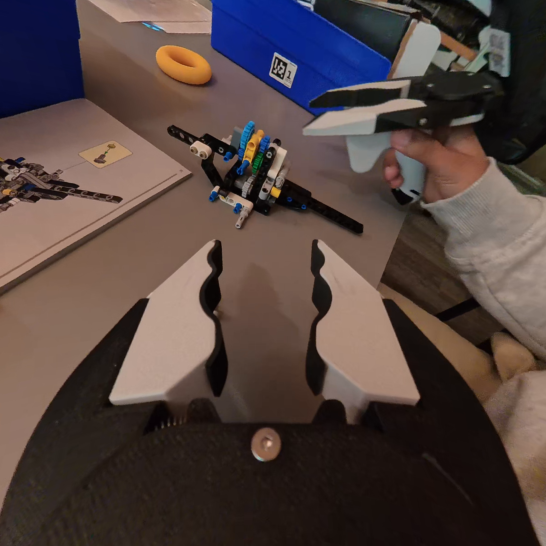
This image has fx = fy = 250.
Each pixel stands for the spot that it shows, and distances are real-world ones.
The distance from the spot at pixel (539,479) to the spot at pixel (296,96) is forty-eight centimetres.
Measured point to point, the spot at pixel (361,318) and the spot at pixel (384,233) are twenty-four centimetres apart.
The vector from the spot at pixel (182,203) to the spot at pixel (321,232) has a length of fourteen centimetres.
